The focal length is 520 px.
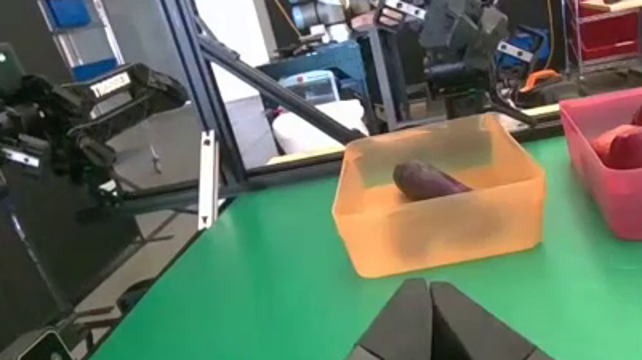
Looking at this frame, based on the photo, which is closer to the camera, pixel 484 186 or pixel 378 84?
pixel 484 186

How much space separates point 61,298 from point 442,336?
2.884 metres

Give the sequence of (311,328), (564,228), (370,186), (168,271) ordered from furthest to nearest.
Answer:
(370,186), (168,271), (564,228), (311,328)

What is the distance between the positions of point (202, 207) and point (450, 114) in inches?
14.40

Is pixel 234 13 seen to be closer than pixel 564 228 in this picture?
No

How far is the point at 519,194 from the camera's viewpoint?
1.345ft

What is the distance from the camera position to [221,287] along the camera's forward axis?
1.722 feet

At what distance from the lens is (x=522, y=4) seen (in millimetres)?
3691

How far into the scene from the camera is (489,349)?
0.232ft

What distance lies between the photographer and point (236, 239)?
25.22 inches

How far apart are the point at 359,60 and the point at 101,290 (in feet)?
6.171

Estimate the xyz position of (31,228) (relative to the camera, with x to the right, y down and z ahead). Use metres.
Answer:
(-1.381, 0.237, 2.652)

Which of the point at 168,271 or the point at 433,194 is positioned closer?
the point at 433,194

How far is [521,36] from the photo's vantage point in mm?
580

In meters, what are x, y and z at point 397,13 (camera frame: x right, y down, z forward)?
(0.082, -0.174, 0.550)

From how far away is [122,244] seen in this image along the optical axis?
10.896 ft

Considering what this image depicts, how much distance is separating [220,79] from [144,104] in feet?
0.566

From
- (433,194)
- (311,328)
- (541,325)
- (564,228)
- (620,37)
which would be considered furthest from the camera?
(620,37)

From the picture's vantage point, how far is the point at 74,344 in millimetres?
467

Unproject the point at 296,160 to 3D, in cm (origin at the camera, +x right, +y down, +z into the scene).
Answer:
(-3.5, -2.9, 83.8)

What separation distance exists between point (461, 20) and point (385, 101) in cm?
248.5

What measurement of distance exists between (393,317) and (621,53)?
422.5cm

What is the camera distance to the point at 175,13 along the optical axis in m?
0.737
